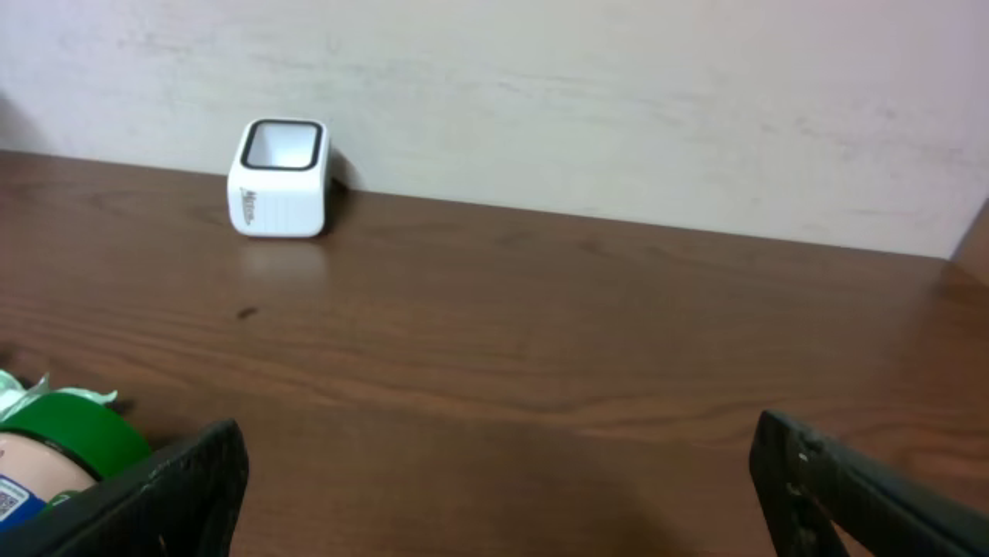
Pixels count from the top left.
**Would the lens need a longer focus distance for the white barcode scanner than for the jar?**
yes

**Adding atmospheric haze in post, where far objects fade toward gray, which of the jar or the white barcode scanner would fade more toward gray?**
the white barcode scanner

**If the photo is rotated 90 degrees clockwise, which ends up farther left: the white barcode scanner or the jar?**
the jar

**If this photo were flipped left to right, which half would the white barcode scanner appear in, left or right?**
right

